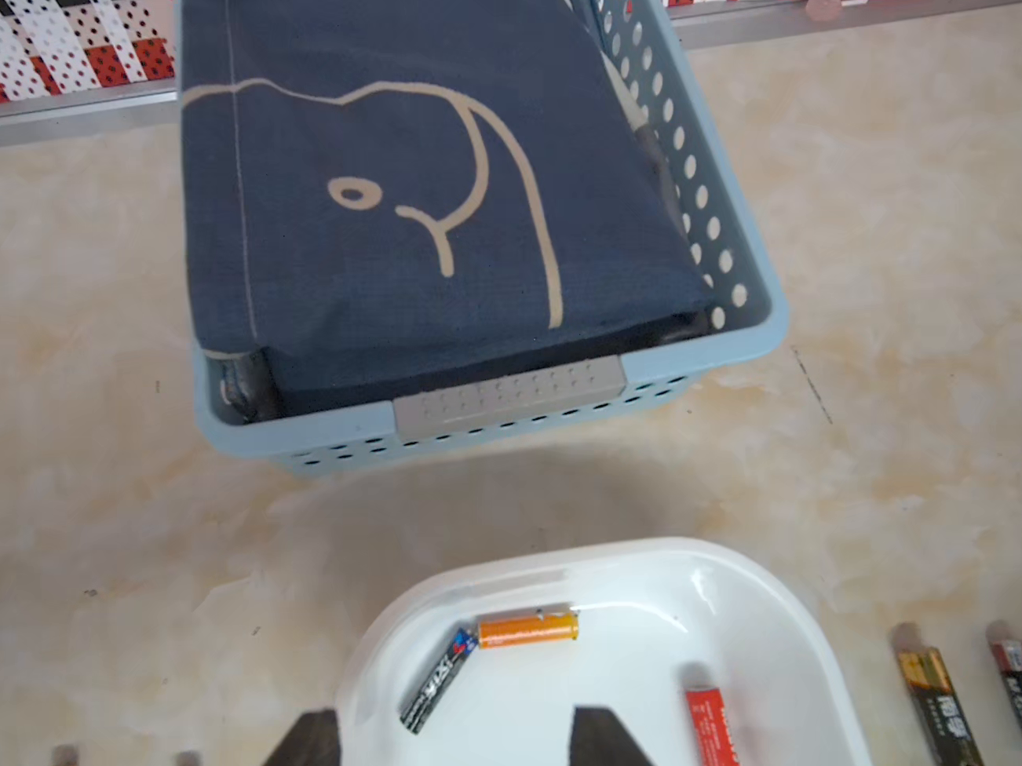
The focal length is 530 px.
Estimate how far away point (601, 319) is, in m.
0.194
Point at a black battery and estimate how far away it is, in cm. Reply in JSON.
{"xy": [435, 682], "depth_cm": 22.1}
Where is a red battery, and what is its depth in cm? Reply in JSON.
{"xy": [717, 756], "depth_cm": 21.0}
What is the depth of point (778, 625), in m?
0.184
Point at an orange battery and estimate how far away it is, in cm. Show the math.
Pixel: (526, 629)
Edges: (478, 633), (577, 622)
Size in the image = sqrt((577 - 478)**2 + (633 - 622)**2) = 100 px
Physical size ~ 4.2 cm
Depth = focal length * physical size / size in the image = 530 * 4.2 / 100 = 22.3 cm
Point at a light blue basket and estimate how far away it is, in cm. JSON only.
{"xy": [743, 243], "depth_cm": 20.1}
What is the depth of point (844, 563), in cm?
24.6
